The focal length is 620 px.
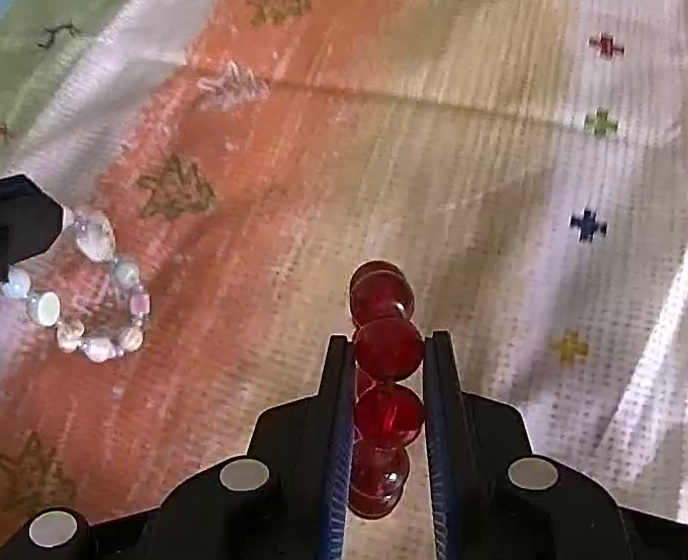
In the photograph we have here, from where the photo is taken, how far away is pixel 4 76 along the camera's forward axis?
34.7 centimetres

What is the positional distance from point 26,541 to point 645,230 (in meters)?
0.251

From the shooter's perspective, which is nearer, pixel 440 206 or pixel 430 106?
pixel 440 206

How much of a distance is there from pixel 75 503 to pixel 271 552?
19.1cm

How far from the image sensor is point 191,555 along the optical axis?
0.224ft

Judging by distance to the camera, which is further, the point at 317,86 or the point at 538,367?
the point at 317,86

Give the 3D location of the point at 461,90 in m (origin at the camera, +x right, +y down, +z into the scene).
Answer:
(0.057, -0.093, 0.292)

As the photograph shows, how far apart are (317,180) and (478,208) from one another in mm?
74

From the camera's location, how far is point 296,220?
274mm

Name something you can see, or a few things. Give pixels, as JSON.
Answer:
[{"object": "pale bead bracelet", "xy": [94, 298]}]

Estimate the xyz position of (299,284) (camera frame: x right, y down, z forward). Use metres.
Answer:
(-0.018, 0.002, 0.259)

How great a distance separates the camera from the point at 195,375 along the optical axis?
24.6cm

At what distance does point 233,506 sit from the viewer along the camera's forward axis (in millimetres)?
77

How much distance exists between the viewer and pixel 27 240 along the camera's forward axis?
15.4 cm

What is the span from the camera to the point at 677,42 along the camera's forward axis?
29.0cm

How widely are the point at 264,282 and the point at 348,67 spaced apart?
12.7 centimetres

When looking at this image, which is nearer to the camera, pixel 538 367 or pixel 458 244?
pixel 538 367

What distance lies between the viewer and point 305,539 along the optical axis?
0.248 ft
